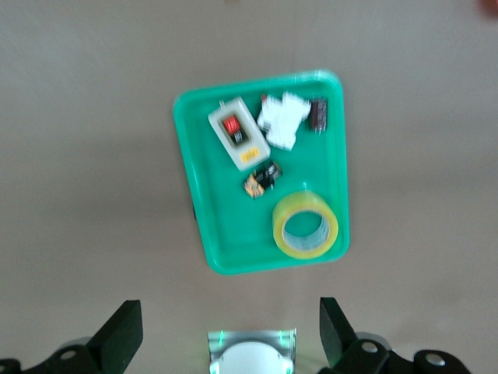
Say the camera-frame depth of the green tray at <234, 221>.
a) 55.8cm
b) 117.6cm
a) 55.8cm
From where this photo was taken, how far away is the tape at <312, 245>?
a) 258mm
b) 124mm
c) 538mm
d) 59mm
c) 538mm
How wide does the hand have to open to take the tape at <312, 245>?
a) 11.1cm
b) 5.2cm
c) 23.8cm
a) 11.1cm
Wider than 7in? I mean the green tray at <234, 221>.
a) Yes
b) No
a) Yes
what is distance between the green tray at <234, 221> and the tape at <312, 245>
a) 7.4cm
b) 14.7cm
b) 14.7cm
